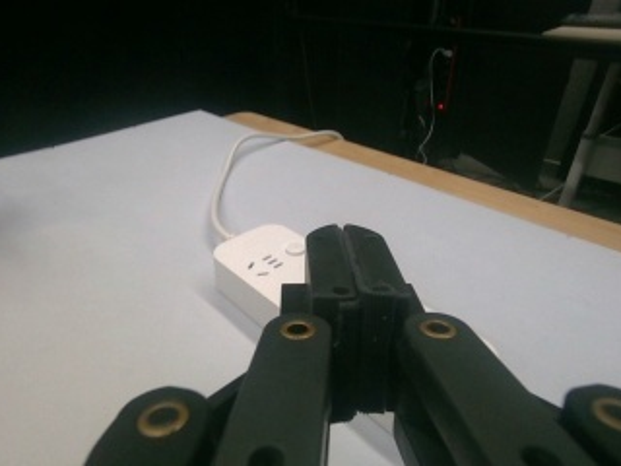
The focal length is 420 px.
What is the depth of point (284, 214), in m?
0.43
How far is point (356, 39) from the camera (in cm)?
161.0
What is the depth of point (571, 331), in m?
0.29
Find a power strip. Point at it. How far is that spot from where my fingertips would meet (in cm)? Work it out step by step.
Where the fingertips would meet: at (328, 257), depth ≈ 11.2 cm
Power strip: at (262, 266), depth ≈ 30.3 cm
Forward = object depth - fingertip depth = 30.3 - 11.2 = 19.1 cm
Right of the fingertips ≈ -3.1 cm
Down from the fingertips ≈ 1.8 cm
Distance = √(forward² + right² + down²) = √(19.1² + (-3.1)² + 1.8²) = 19.4 cm
